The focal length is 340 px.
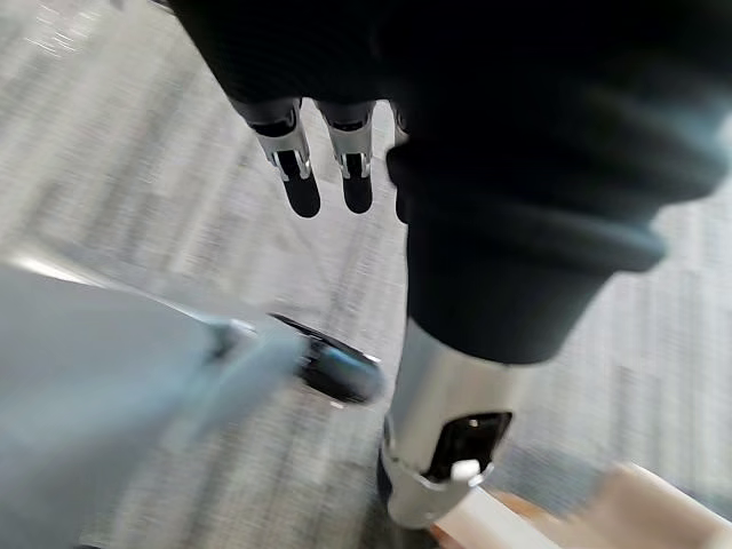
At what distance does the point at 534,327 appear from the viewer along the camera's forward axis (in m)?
0.063

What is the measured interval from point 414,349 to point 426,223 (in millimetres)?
40

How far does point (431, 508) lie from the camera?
134 mm

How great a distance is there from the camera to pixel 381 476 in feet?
0.435

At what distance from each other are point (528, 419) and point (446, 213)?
1.693ft

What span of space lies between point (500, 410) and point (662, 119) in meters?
0.076

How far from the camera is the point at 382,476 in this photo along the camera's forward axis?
133 mm

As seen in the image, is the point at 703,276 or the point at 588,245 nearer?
the point at 588,245

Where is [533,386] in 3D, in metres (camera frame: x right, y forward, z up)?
(0.229, 0.502, -0.146)

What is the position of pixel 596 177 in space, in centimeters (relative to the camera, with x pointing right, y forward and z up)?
(3.0, 4.7, 1.5)

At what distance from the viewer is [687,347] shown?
1.907 feet

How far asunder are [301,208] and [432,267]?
119mm

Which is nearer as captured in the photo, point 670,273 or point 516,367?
point 516,367

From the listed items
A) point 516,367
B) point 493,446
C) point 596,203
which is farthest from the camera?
point 493,446

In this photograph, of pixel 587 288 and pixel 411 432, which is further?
pixel 411 432

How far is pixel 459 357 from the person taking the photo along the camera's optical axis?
3.10 inches

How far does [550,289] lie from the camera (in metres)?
0.058

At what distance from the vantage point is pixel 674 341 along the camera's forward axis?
22.73 inches

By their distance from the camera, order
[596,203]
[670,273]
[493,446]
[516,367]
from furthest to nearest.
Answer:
[670,273] > [493,446] > [516,367] > [596,203]

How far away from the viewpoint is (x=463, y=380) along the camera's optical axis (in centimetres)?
8.5

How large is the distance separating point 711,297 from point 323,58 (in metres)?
0.838

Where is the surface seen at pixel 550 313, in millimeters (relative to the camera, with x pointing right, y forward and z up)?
(32, 62, -5)
